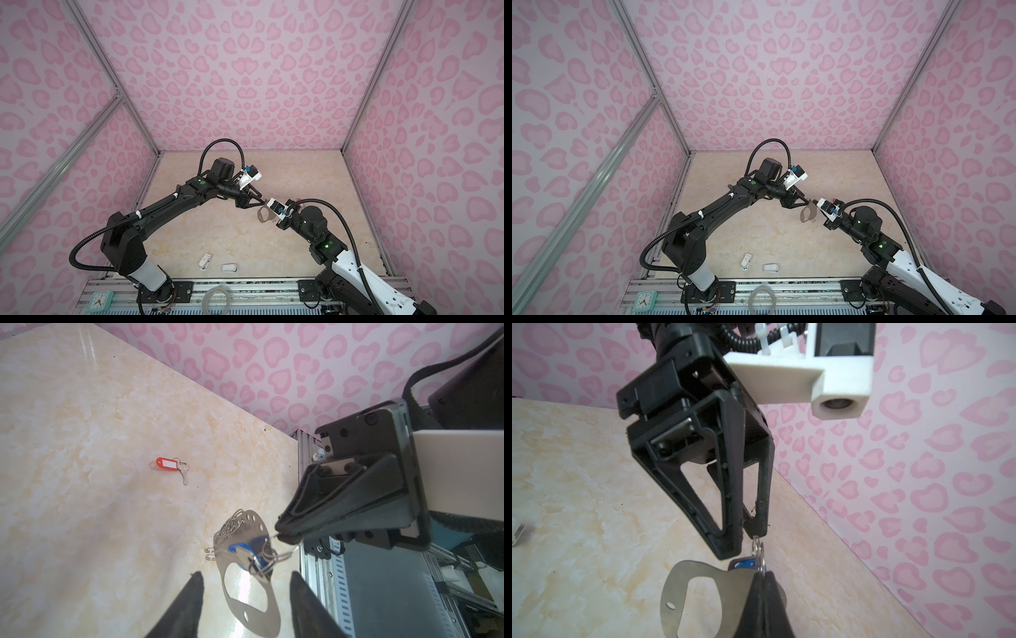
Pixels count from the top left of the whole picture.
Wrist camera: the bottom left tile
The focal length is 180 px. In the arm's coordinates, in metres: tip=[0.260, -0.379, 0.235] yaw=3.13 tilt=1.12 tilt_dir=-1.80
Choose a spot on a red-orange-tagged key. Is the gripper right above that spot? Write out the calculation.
Red-orange-tagged key: at (170, 463)
Spot straight below the gripper: (182, 603)
Error right in the image ≈ -0.067 m
Error up in the image ≈ 0.219 m
Image right, in the arm's axes = (cos(yaw), sin(yaw)) = (cos(3.13), sin(3.13)) = (-1.000, 0.012)
Image up, in the arm's axes = (-sin(yaw), cos(yaw)) = (-0.012, -1.000)
Move = error right × image right + error up × image up = -0.067 × (-1.000, 0.012) + 0.219 × (-0.012, -1.000) = (0.064, -0.220) m
New position = tip + move = (0.260, -0.379) + (0.064, -0.220) = (0.324, -0.599) m
Distance to move = √(0.064² + (-0.220)²) = 0.229 m
Lined up (within 0.02 m)? 0.229 ≥ 0.02, so no
